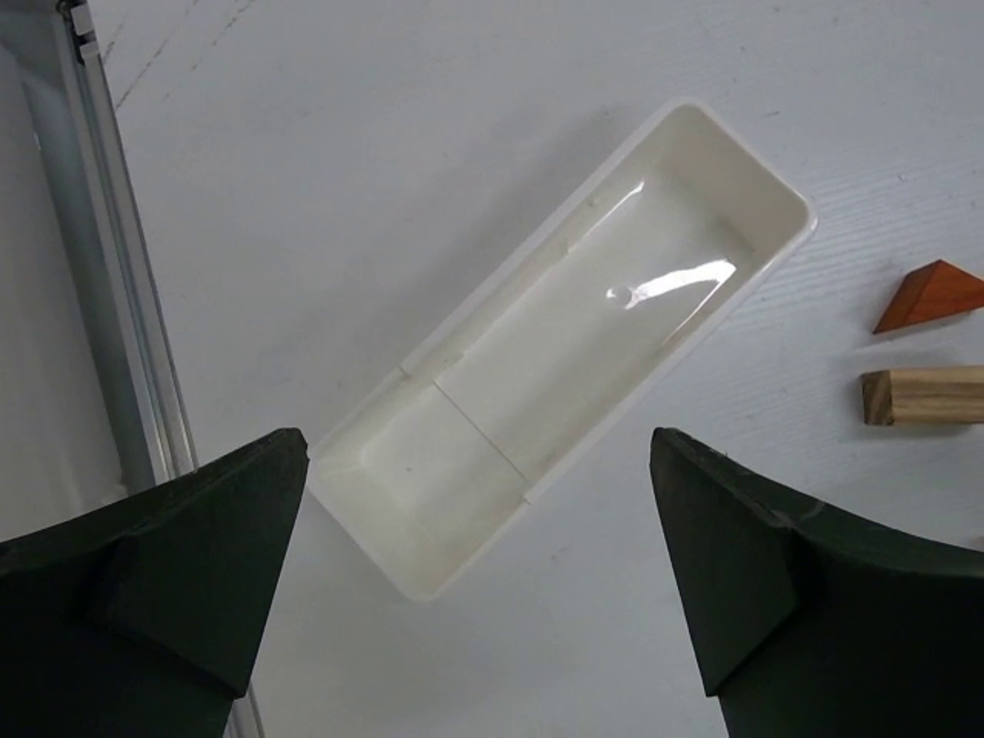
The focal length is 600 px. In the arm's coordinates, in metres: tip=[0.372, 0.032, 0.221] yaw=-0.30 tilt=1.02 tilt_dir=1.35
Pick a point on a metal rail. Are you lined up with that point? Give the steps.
Metal rail: pixel (116, 308)
Going straight down, the gripper lands at: (530, 447)
Error right in the image ≈ -0.310 m
Error up in the image ≈ 0.104 m
Image right, in the arm's axes = (cos(yaw), sin(yaw)) = (cos(-0.30), sin(-0.30)) = (0.955, -0.296)
Image up, in the arm's axes = (-sin(yaw), cos(yaw)) = (0.296, 0.955)
Move = error right × image right + error up × image up = -0.310 × (0.955, -0.296) + 0.104 × (0.296, 0.955) = (-0.265, 0.191) m
New position = tip + move = (0.372, 0.032) + (-0.265, 0.191) = (0.107, 0.223) m
Length of the move = √((-0.265)² + 0.191²) = 0.327 m
Lined up (within 0.02 m)? 0.327 ≥ 0.02, so no
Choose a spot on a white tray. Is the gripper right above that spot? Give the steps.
White tray: pixel (738, 154)
Going straight down, the gripper lands at: (530, 447)
Error right in the image ≈ 0.110 m
Error up in the image ≈ 0.144 m
Image right, in the arm's axes = (cos(yaw), sin(yaw)) = (cos(-0.30), sin(-0.30)) = (0.955, -0.296)
Image up, in the arm's axes = (-sin(yaw), cos(yaw)) = (0.296, 0.955)
Move = error right × image right + error up × image up = 0.110 × (0.955, -0.296) + 0.144 × (0.296, 0.955) = (0.148, 0.105) m
New position = tip + move = (0.372, 0.032) + (0.148, 0.105) = (0.520, 0.137) m
Length of the move = √(0.148² + 0.105²) = 0.181 m
Lined up (within 0.02 m)? 0.181 ≥ 0.02, so no
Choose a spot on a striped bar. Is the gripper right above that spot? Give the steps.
Striped bar: pixel (923, 394)
Going straight down, the gripper lands at: (530, 447)
Error right in the image ≈ 0.205 m
Error up in the image ≈ 0.026 m
Image right, in the arm's axes = (cos(yaw), sin(yaw)) = (cos(-0.30), sin(-0.30)) = (0.955, -0.296)
Image up, in the arm's axes = (-sin(yaw), cos(yaw)) = (0.296, 0.955)
Move = error right × image right + error up × image up = 0.205 × (0.955, -0.296) + 0.026 × (0.296, 0.955) = (0.203, -0.036) m
New position = tip + move = (0.372, 0.032) + (0.203, -0.036) = (0.575, -0.004) m
Length of the move = √(0.203² + (-0.036)²) = 0.206 m
Lined up (within 0.02 m)? 0.206 ≥ 0.02, so no
